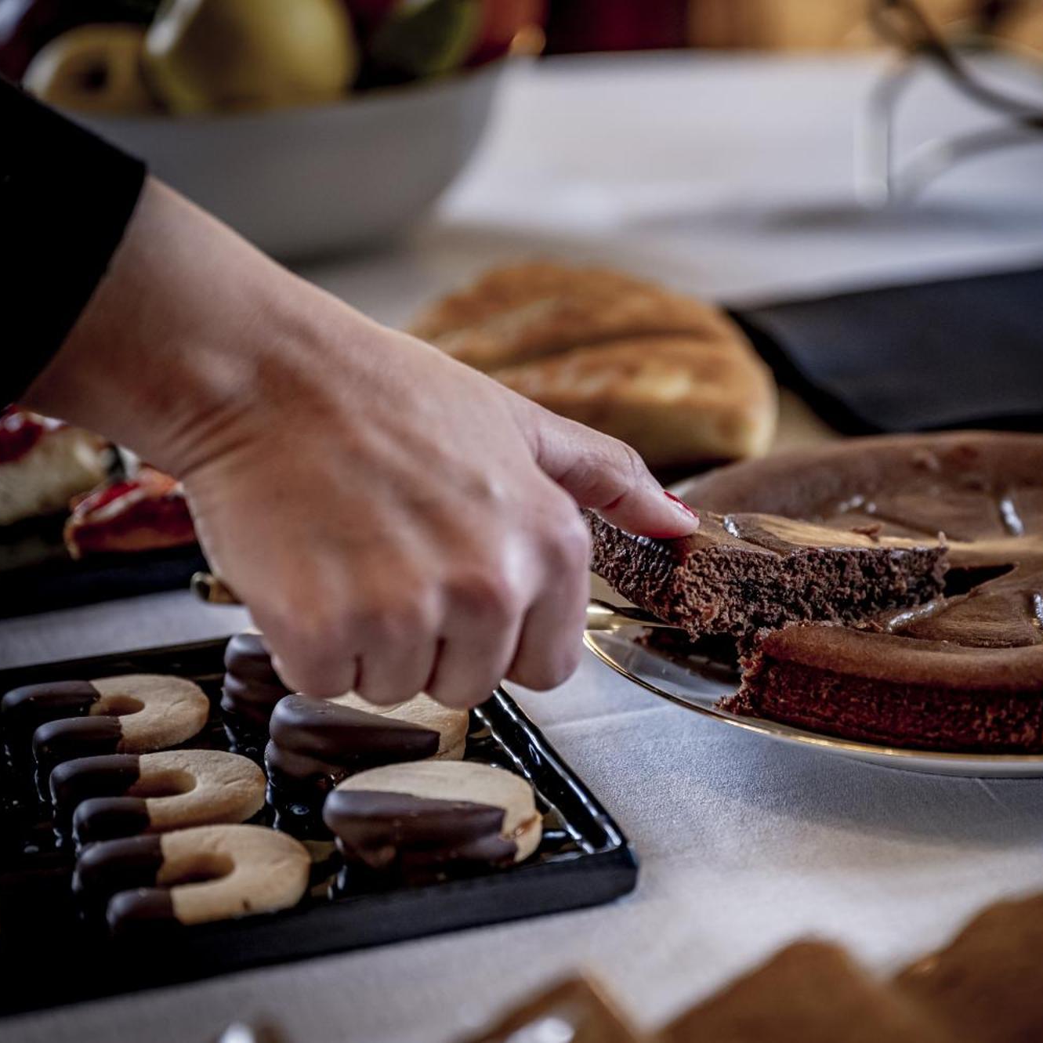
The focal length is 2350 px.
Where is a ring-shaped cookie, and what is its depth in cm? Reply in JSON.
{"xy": [192, 876], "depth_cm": 64.5}
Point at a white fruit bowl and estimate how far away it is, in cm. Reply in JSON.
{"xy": [319, 160], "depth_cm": 111.8}
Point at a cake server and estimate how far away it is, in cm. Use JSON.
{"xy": [592, 614], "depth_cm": 75.6}
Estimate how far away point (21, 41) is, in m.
1.15
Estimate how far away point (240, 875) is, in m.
0.64
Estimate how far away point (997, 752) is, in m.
0.67
